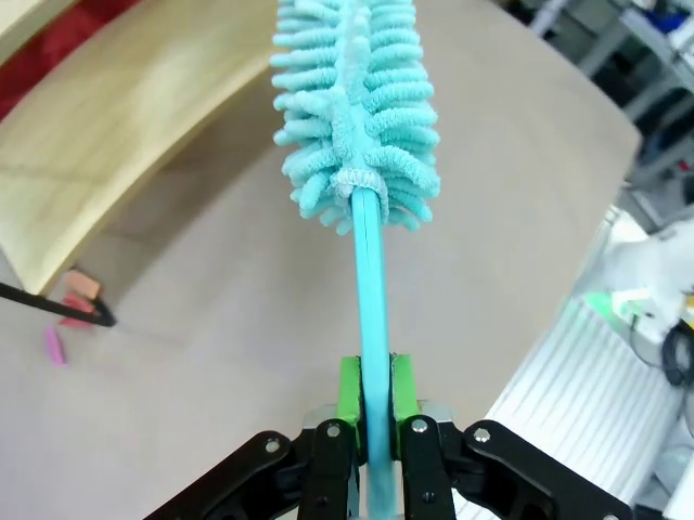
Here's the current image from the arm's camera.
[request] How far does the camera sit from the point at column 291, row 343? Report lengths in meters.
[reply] 0.413m
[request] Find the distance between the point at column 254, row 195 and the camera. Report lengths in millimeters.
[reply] 448mm
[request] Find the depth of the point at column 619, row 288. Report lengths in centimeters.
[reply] 60.1cm
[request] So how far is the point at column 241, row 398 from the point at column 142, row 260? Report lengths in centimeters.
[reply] 19.4cm
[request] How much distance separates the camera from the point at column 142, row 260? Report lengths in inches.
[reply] 16.3in
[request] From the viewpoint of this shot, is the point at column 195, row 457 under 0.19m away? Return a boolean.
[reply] false
